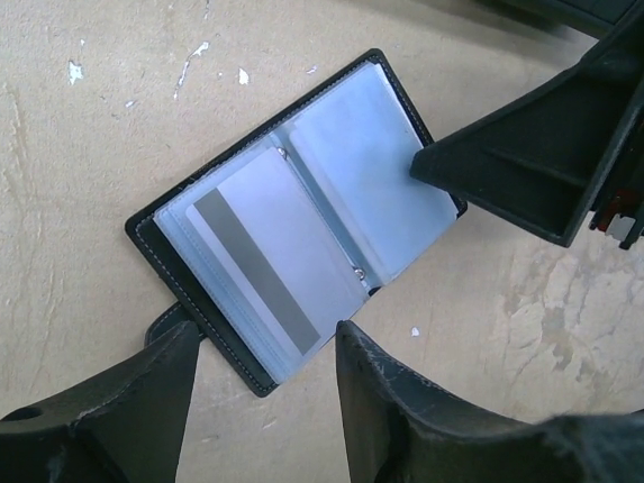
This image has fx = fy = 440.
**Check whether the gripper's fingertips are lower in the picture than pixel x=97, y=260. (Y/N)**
Y

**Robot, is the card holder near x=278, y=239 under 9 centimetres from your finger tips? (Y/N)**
Y

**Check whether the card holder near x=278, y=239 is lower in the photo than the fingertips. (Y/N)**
N

